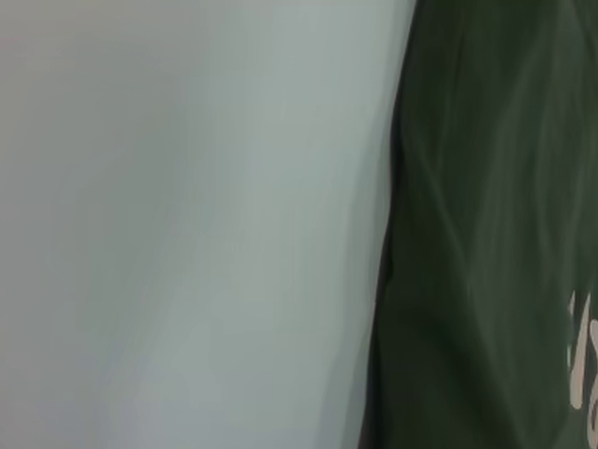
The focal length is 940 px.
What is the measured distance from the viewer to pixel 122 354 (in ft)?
0.40

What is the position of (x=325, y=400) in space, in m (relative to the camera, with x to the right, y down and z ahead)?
(0.005, 0.033, 0.174)

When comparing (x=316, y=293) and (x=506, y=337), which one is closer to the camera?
(x=316, y=293)

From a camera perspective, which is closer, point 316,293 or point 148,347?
point 148,347

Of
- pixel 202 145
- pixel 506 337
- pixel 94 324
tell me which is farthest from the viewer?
pixel 506 337

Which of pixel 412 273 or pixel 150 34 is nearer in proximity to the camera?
pixel 150 34

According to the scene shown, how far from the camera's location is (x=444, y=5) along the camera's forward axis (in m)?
0.22

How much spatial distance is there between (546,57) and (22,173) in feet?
0.54

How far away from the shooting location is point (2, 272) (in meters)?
0.10

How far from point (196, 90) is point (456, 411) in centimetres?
8.7

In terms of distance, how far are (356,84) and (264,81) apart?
0.04 metres

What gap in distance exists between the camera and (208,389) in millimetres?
140

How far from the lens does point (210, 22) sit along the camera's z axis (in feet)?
0.47

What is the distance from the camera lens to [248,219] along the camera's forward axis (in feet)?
0.50

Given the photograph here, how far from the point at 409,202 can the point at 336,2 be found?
0.143 ft

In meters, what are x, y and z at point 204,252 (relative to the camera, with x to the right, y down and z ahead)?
(-0.014, 0.004, 0.140)

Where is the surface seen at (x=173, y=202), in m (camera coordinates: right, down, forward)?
(-0.018, -0.003, 0.133)

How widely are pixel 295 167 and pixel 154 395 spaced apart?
2.12 inches

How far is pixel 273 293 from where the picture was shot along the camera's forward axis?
157 millimetres

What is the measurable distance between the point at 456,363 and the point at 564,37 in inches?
6.20

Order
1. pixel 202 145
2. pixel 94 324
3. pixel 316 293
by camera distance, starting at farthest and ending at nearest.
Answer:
pixel 316 293, pixel 202 145, pixel 94 324

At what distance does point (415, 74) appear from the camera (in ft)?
0.68

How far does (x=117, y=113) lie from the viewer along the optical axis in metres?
0.12
